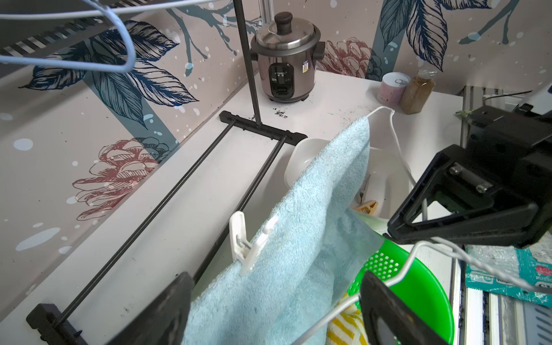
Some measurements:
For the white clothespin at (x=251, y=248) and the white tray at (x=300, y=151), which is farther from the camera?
The white tray.
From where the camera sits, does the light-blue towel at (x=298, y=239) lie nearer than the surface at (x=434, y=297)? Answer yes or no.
Yes.
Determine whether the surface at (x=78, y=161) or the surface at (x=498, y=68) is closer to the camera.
The surface at (x=78, y=161).
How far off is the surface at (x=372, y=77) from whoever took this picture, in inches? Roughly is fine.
Roughly 29 inches.
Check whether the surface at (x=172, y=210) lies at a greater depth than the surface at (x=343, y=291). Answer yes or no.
Yes.
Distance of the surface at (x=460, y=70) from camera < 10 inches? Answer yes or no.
No.
